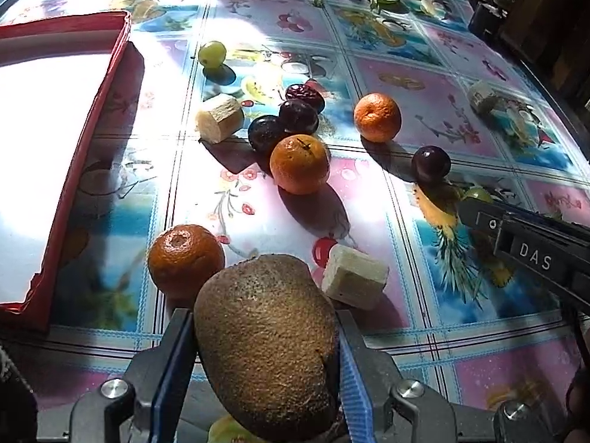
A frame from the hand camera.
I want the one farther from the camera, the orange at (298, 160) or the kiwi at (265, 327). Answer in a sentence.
Of the orange at (298, 160) and the kiwi at (265, 327), the camera is farther from the orange.
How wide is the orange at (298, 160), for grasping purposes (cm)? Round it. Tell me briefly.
Width-wise, the orange at (298, 160) comes in at 4 centimetres.
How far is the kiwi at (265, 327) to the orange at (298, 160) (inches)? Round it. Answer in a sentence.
In the real scene, the kiwi at (265, 327) and the orange at (298, 160) are separated by 5 inches, point to point.
